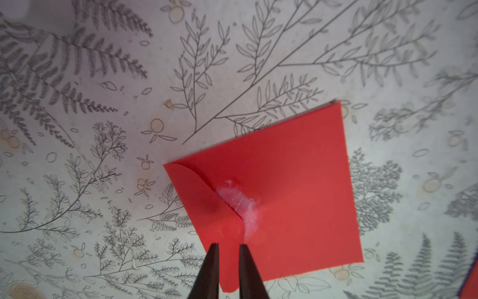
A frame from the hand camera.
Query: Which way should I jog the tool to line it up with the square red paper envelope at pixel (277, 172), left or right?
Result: My answer: right.
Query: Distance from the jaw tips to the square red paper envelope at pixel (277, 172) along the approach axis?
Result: 2.5 centimeters more.
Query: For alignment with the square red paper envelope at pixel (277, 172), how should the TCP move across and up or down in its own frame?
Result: You'd move 2.7 centimeters to the right and 3.3 centimeters up.
